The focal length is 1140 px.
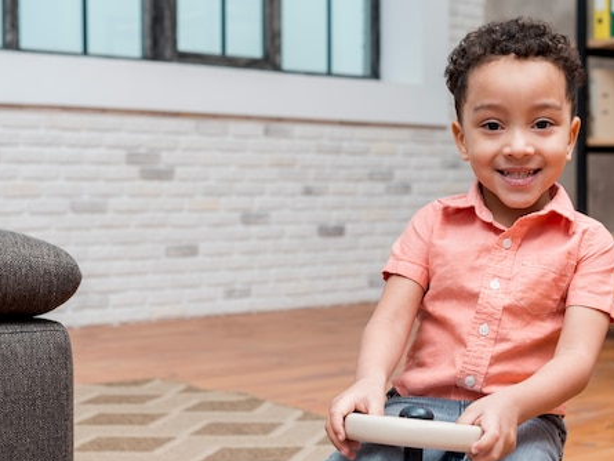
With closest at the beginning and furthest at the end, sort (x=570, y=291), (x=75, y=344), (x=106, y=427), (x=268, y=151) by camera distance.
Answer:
1. (x=570, y=291)
2. (x=106, y=427)
3. (x=75, y=344)
4. (x=268, y=151)

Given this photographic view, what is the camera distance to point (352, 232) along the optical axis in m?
4.61

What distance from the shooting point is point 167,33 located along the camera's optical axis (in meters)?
4.13

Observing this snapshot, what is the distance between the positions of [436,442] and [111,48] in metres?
3.29

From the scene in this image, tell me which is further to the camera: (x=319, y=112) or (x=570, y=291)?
(x=319, y=112)

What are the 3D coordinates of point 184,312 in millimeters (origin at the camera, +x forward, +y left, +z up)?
(4141, 445, -297)

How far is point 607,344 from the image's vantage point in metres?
3.46

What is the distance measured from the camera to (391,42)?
4844 millimetres

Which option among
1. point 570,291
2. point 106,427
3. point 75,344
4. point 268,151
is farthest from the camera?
point 268,151

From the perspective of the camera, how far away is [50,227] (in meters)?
3.80

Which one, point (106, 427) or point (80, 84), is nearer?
point (106, 427)

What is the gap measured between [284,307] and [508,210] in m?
3.21

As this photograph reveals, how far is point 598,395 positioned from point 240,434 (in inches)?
35.1

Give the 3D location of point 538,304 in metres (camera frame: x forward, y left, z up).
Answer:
(1.19, -0.24, -0.08)

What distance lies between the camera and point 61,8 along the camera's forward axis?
3904mm

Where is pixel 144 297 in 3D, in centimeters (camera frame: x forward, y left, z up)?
(403, 57, -24)

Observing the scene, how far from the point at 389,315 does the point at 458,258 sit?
0.10 m

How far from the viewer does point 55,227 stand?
12.5 feet

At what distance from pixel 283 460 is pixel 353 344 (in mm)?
1498

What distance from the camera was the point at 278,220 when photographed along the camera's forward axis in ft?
14.4

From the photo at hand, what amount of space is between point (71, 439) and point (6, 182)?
2.51 m

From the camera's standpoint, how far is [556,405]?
1115mm

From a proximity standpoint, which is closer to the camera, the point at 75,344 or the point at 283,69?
the point at 75,344
